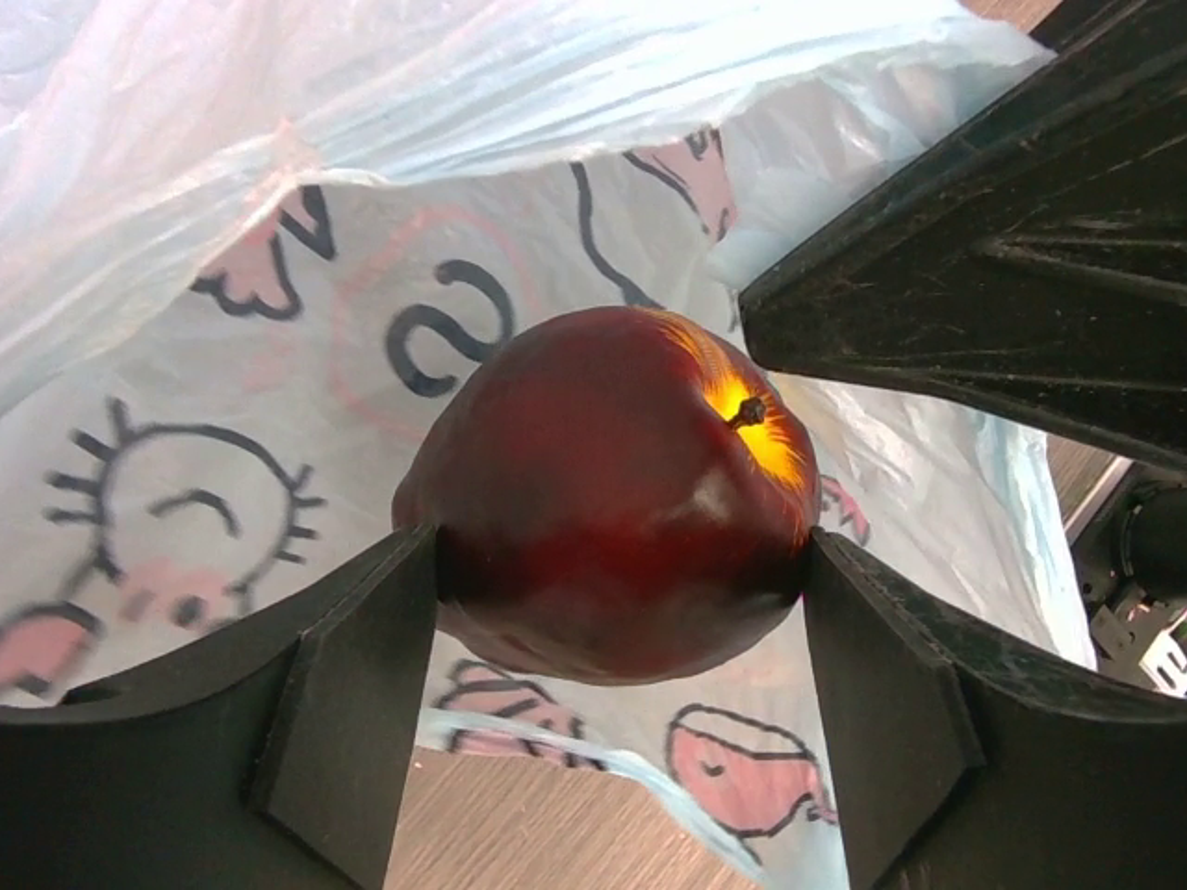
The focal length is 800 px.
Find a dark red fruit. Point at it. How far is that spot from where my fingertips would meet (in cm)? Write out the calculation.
Where the fingertips would meet: at (613, 545), depth ~ 14.9 cm
Dark red fruit: at (611, 481), depth ~ 12.5 cm
Ahead = object depth - fingertip depth = 12.5 - 14.9 = -2.4 cm
Right of the fingertips ~ 0.0 cm
Down from the fingertips ~ -1.3 cm
Distance = sqrt(ahead**2 + right**2 + down**2) = sqrt((-2.4)**2 + 0.0**2 + (-1.3)**2) = 2.7 cm
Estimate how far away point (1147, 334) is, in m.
0.092
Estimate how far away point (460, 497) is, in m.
0.137
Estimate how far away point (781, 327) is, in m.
0.110
